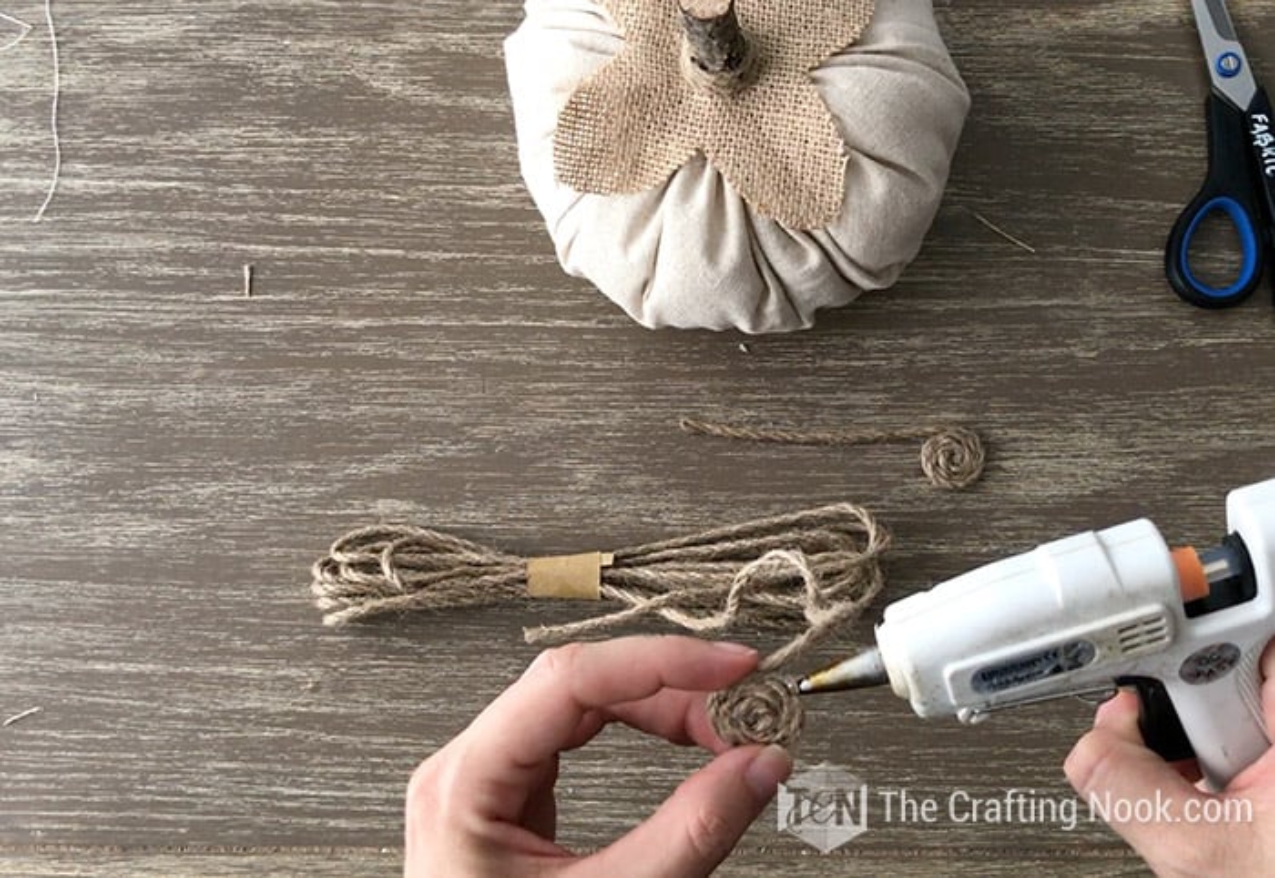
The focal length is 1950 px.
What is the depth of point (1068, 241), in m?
0.74
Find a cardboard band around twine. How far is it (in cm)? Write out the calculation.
Position in the image: (569, 576)
Edge pixels: (527, 580), (614, 561)
Apparent span = √((614 − 527)² + (580 − 561)²) = 89 px
True span ≈ 3.3 cm
Depth = focal length × true span / apparent span = 1950 × 3.3 / 89 = 72.3 cm
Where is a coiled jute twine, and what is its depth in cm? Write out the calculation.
Position in the image: (640, 585)
Edge pixels: (317, 574), (869, 602)
Apparent span = √((869 − 317)² + (602 − 574)²) = 553 px
True span ≈ 20.2 cm
Depth = focal length × true span / apparent span = 1950 × 20.2 / 553 = 71.2 cm
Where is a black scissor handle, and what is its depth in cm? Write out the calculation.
Position in the image: (1226, 201)
Edge pixels: (1210, 306), (1234, 108)
Apparent span = √((1234 − 1210)² + (306 − 108)²) = 199 px
True span ≈ 7.5 cm
Depth = focal length × true span / apparent span = 1950 × 7.5 / 199 = 73.5 cm
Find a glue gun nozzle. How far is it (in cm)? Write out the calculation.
Position in the image: (847, 674)
Edge pixels: (796, 689), (884, 665)
Apparent span = √((884 − 796)² + (689 − 665)²) = 91 px
True span ≈ 2.8 cm
Depth = focal length × true span / apparent span = 1950 × 2.8 / 91 = 60.0 cm
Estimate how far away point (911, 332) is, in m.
0.74
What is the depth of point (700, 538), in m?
0.72
